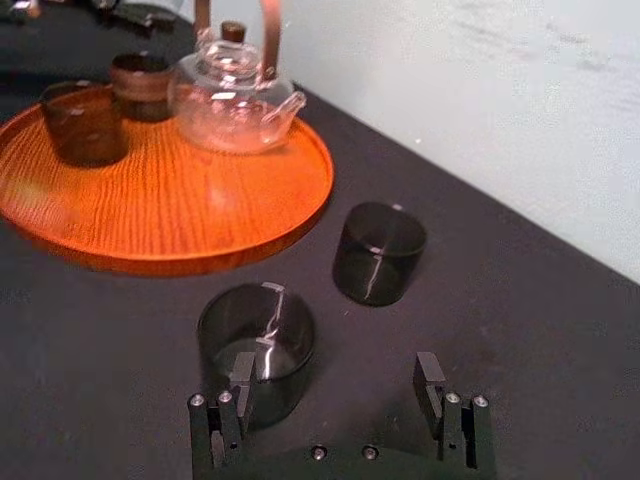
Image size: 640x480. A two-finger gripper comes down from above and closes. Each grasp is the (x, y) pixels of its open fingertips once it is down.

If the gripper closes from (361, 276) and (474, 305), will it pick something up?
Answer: No

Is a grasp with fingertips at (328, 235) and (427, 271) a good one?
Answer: Yes

